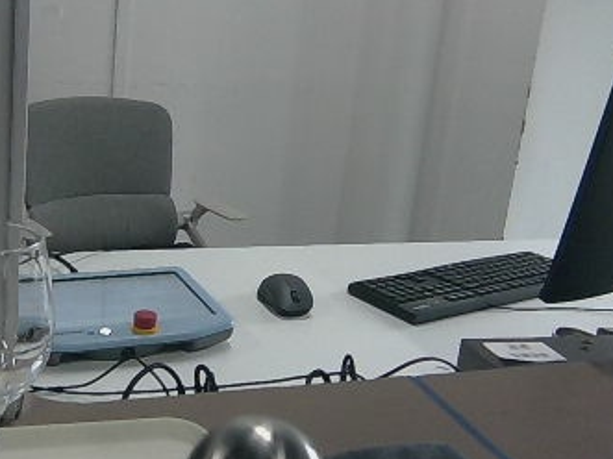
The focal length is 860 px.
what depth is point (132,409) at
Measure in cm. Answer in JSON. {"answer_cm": 70.7}
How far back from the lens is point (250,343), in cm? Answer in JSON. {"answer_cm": 111.8}
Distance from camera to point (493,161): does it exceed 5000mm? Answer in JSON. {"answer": false}
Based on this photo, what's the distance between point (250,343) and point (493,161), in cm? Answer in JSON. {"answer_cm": 151.6}
